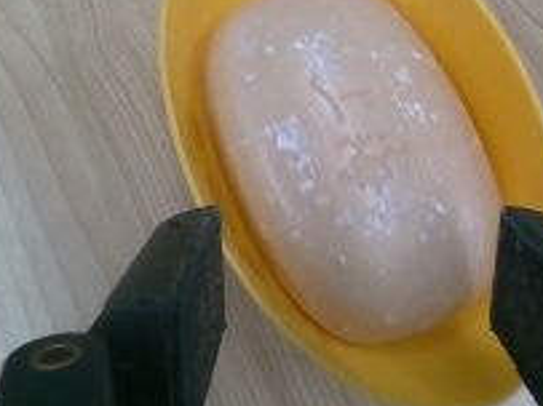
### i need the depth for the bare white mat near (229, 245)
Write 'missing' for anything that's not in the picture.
missing

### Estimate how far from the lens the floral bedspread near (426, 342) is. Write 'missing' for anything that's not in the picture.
missing

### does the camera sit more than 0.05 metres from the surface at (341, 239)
yes

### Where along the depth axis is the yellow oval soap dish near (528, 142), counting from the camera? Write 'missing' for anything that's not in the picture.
approximately 0.122 metres

